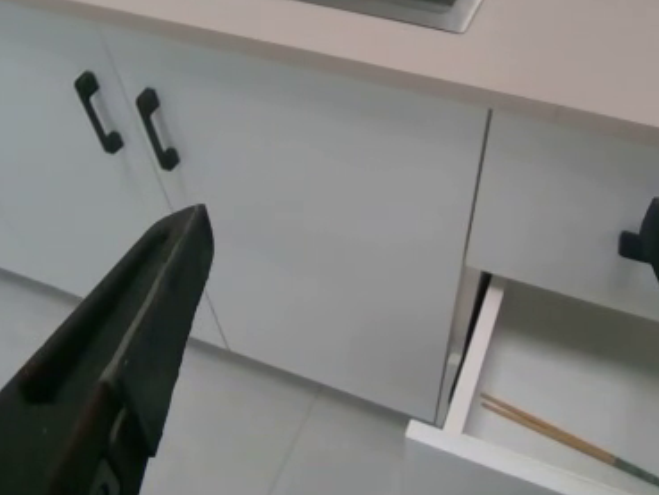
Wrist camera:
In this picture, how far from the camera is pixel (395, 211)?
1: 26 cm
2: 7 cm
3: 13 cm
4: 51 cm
4: 51 cm
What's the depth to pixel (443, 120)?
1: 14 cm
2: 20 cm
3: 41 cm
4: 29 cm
3: 41 cm
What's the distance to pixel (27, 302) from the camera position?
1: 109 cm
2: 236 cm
1: 109 cm
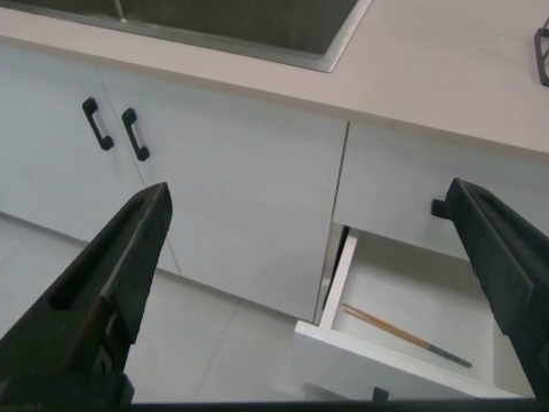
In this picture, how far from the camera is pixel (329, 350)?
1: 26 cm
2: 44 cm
2: 44 cm
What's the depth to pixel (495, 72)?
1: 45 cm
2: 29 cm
1: 45 cm
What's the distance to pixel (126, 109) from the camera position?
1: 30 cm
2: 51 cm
2: 51 cm
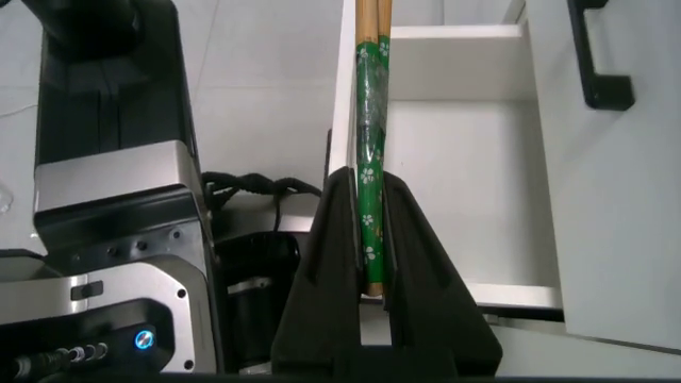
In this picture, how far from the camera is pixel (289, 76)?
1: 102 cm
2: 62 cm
1: 102 cm
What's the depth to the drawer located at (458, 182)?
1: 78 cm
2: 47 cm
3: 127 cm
2: 47 cm
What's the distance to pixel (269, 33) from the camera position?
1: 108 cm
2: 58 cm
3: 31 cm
1: 108 cm
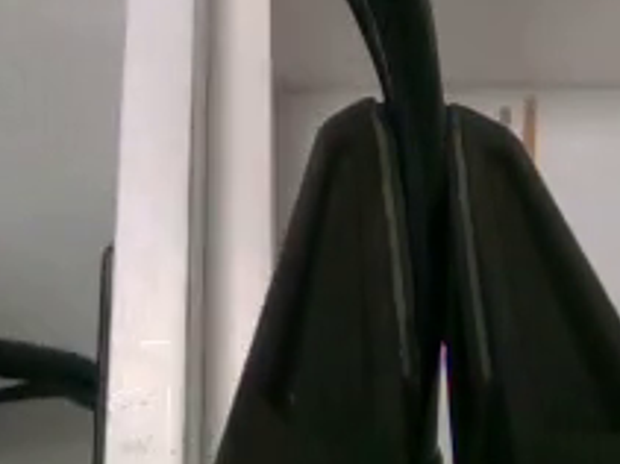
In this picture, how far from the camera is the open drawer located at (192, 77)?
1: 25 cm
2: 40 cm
1: 25 cm
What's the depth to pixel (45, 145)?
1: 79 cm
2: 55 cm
1: 79 cm
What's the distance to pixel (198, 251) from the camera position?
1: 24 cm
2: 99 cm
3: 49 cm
1: 24 cm
